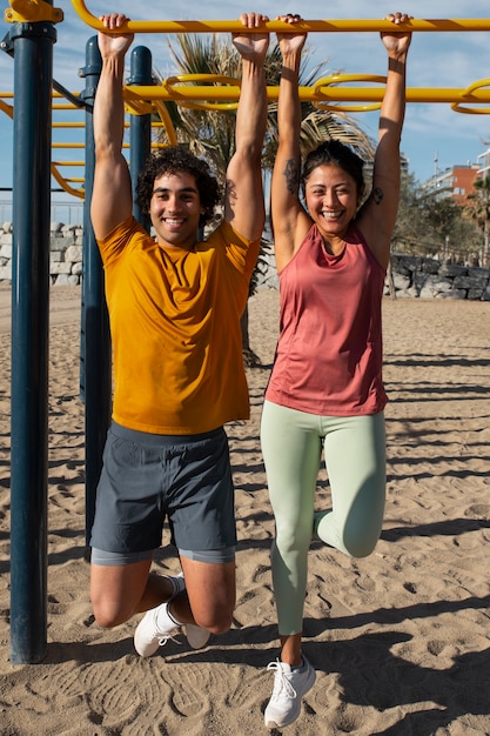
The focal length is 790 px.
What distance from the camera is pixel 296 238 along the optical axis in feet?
7.85

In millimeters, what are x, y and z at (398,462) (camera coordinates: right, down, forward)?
(1110, 682, 5668)

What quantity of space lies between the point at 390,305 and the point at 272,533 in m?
19.1

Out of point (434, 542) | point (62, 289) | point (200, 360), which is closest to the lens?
point (200, 360)

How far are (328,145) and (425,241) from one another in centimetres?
3864

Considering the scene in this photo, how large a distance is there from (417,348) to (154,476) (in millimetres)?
11046

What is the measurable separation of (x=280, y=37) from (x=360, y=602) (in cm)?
219

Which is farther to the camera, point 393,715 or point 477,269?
point 477,269

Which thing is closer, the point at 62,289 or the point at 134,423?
the point at 134,423

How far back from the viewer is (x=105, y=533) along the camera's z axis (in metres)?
2.29

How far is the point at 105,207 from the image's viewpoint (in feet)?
7.60

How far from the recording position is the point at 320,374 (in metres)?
2.29

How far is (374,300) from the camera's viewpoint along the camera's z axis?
232 centimetres

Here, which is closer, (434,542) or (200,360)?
(200,360)

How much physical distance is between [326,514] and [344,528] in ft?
0.39

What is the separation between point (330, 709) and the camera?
2.44 meters

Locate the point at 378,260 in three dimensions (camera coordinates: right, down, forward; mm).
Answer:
(404, -324, 2371)

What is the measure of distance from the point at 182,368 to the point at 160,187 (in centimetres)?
56

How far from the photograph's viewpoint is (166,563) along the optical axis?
358 cm

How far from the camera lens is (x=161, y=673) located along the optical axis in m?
2.62

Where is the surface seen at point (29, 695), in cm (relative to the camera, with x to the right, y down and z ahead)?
(-67, 101, 244)

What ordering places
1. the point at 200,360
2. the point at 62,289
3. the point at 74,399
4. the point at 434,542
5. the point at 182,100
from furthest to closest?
the point at 62,289 > the point at 74,399 > the point at 434,542 > the point at 182,100 > the point at 200,360

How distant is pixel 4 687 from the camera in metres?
2.47
